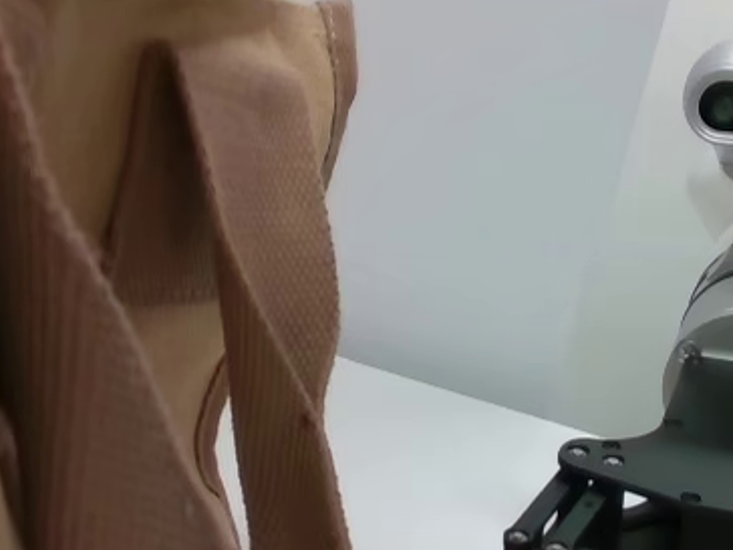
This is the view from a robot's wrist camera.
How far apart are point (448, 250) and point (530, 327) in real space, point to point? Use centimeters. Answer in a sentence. The estimated distance from point (530, 327) to point (448, 250) is 8.3 centimeters.
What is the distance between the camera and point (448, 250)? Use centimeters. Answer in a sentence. Seen from the camera, point (448, 250) lies at a depth of 88.0 centimeters.
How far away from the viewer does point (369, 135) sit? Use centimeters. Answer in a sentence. Point (369, 135) has a depth from the camera of 87.0 centimeters.
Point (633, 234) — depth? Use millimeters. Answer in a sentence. The distance between the lens and point (633, 234) is 1261 millimeters.
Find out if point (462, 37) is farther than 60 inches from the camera nope
